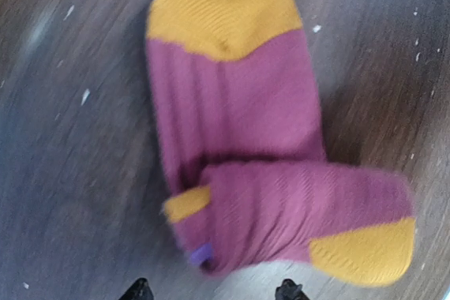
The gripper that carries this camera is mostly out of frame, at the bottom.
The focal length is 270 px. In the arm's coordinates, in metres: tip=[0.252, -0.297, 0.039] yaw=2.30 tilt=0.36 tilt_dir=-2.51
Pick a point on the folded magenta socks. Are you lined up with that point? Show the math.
Folded magenta socks: at (252, 170)
Spot straight below the gripper: (211, 259)
Offset right in the image ≈ 0.014 m
Offset up in the image ≈ 0.048 m
Image right, in the arm's axes = (cos(yaw), sin(yaw)) = (cos(2.30), sin(2.30)) = (-0.666, 0.746)
Image up, in the arm's axes = (-sin(yaw), cos(yaw)) = (-0.746, -0.666)
Move = offset right * image right + offset up * image up = 0.014 * (-0.666, 0.746) + 0.048 * (-0.746, -0.666) = (-0.045, -0.022) m
Goal = tip + move = (0.252, -0.297) + (-0.045, -0.022) = (0.207, -0.319) m
Distance to move = sqrt((-0.045)^2 + (-0.022)^2) = 0.050 m
Lined up (within 0.02 m)? 0.050 >= 0.02, so no
